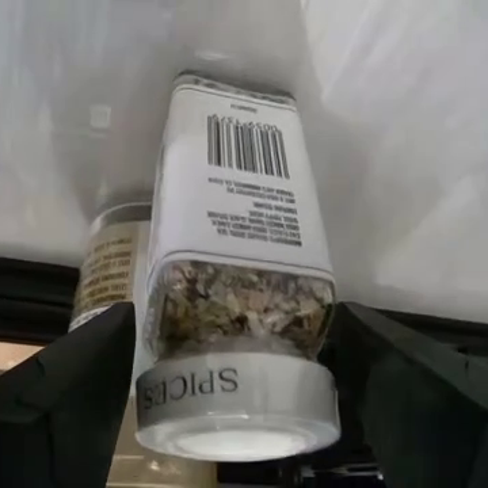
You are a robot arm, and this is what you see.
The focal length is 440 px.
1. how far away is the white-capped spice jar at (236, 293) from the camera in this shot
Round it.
0.09 m
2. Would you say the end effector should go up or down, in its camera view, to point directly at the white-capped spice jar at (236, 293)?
up
